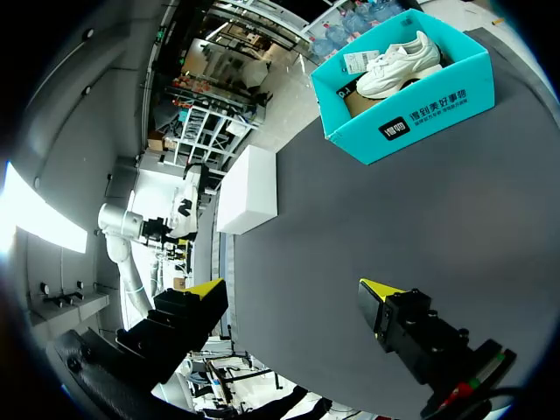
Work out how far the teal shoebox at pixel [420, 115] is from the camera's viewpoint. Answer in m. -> 0.247 m
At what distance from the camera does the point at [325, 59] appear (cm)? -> 170.6 cm
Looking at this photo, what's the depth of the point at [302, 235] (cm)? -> 59.2 cm
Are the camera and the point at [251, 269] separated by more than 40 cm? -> Yes
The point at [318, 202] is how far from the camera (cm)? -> 56.0 cm
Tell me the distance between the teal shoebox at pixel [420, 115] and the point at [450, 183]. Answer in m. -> 0.145 m
